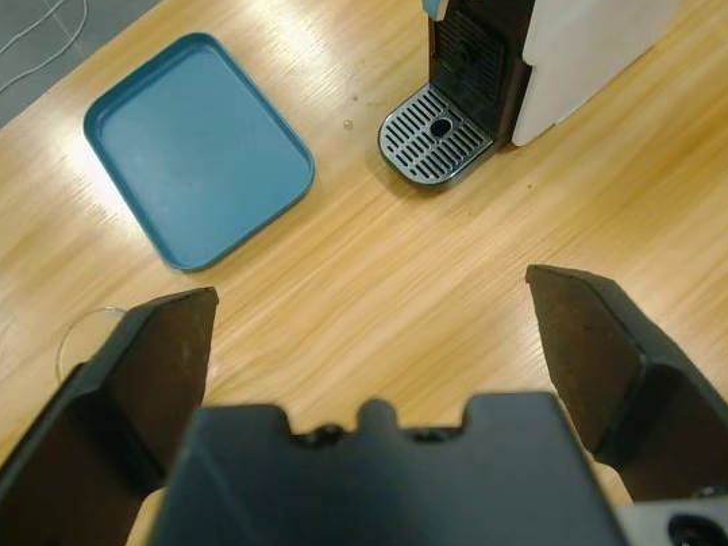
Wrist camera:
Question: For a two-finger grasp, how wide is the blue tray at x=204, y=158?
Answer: 17 cm

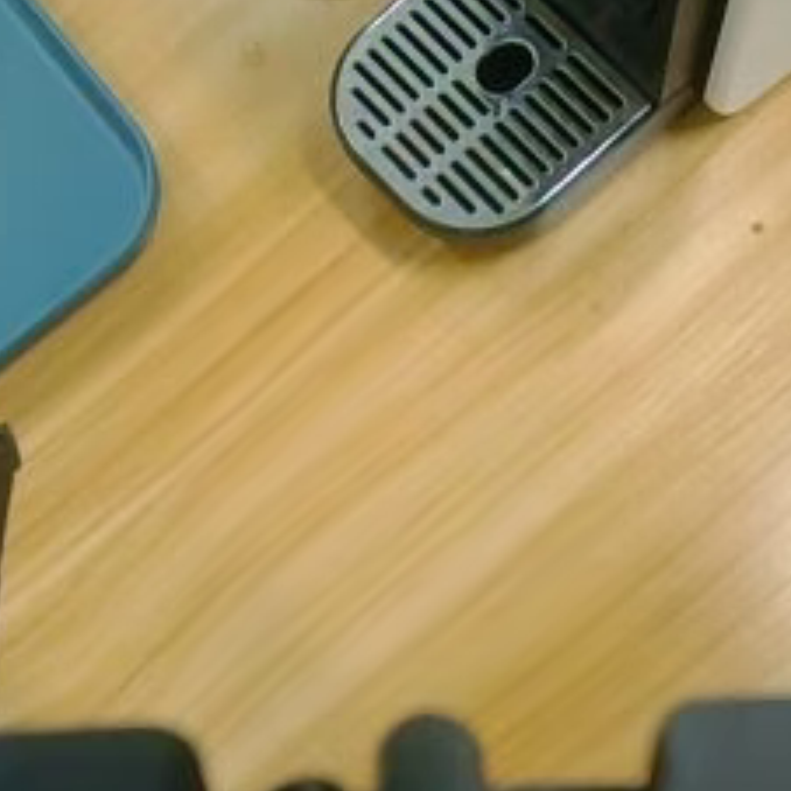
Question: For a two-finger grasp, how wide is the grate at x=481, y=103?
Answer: 8 cm

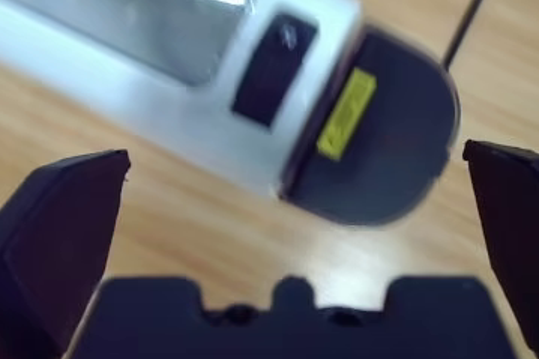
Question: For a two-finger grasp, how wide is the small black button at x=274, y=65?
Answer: 2 cm

